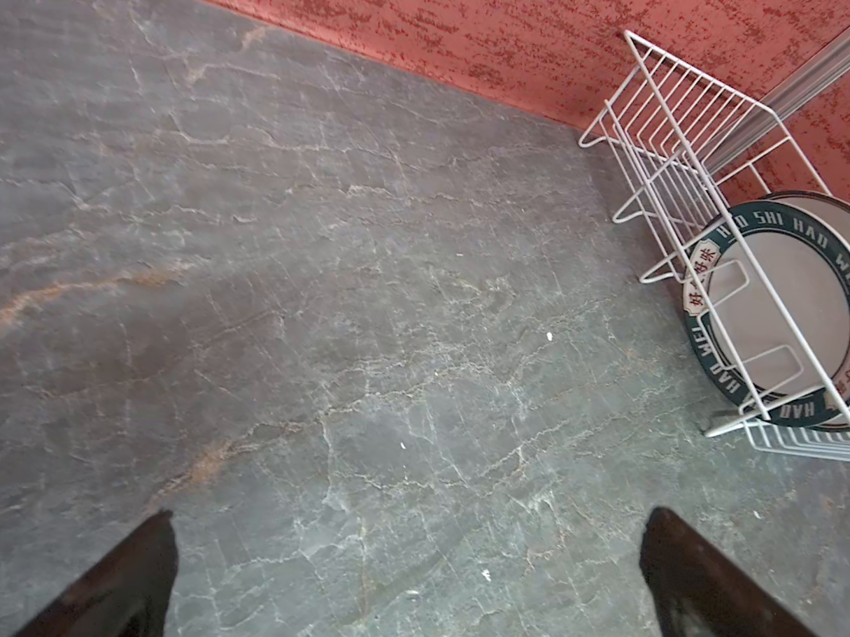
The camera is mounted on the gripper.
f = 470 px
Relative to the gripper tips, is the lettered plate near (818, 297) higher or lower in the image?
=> Higher
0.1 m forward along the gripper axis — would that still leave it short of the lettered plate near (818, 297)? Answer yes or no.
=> Yes
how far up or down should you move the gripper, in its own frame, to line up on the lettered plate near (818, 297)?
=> 0.096 m down
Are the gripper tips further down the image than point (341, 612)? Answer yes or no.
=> No
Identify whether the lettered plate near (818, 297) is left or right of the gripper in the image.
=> Right
